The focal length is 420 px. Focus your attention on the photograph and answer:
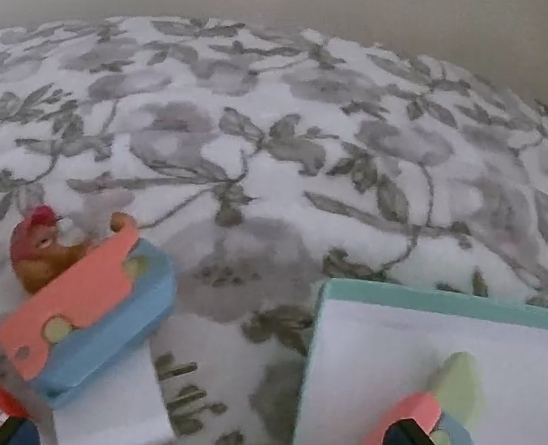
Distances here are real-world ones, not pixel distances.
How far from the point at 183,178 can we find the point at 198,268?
0.06 meters

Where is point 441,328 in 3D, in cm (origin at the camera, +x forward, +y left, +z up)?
(17.6, -7.9, -4.5)

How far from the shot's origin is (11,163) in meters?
0.23

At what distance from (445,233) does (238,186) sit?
116 mm

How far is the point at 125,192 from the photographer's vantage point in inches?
8.42

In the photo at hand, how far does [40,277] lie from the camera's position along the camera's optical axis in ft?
0.52

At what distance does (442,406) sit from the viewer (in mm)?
142

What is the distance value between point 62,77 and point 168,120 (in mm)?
137

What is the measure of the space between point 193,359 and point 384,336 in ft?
0.28

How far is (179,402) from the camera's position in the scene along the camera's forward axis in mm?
154

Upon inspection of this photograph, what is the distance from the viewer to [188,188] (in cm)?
21.6

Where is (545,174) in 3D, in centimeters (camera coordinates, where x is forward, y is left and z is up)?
(27.5, -21.4, 4.8)

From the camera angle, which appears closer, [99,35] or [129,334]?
[129,334]

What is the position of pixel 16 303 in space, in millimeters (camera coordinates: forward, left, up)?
(175, 127, -37)

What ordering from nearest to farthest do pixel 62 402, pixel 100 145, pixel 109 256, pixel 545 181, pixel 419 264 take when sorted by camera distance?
pixel 62 402 < pixel 109 256 < pixel 419 264 < pixel 100 145 < pixel 545 181

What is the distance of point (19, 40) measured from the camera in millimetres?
386

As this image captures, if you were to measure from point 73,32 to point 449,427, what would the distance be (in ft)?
1.54

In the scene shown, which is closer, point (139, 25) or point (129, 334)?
point (129, 334)

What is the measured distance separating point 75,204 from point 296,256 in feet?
0.41

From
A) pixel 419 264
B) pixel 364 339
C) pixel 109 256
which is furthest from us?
pixel 419 264

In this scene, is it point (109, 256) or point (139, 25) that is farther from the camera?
point (139, 25)

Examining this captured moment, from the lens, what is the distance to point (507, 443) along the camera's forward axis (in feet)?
0.48

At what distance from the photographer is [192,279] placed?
0.19 meters
